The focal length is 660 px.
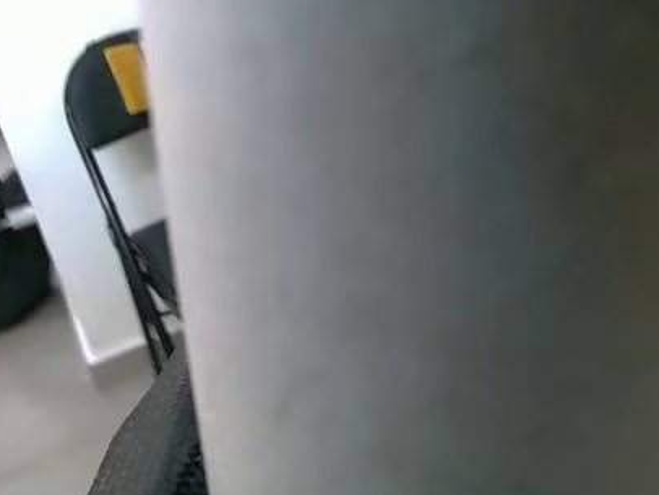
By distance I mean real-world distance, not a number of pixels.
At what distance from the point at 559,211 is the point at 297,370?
2.5 cm

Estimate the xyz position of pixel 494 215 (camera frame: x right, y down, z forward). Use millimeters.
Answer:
(12, -2, 46)

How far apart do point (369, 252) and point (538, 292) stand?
0.042 ft

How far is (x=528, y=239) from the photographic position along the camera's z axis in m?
0.046

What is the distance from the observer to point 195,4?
50mm

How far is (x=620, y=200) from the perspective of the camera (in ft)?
0.147

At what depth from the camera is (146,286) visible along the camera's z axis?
103.6 cm

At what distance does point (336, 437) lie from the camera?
0.187 ft

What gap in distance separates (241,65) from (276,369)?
2.6 cm

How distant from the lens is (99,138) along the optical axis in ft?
3.247

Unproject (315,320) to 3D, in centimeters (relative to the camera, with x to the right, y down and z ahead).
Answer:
(-0.1, 0.6, 5.4)

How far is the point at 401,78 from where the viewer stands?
4.5cm

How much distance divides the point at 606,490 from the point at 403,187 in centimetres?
3.2

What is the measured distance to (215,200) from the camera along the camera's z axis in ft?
0.183

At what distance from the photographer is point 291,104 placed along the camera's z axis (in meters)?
0.048

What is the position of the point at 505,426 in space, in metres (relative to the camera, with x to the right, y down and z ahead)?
(0.014, 0.014, 0.053)

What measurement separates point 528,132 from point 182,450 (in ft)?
0.154
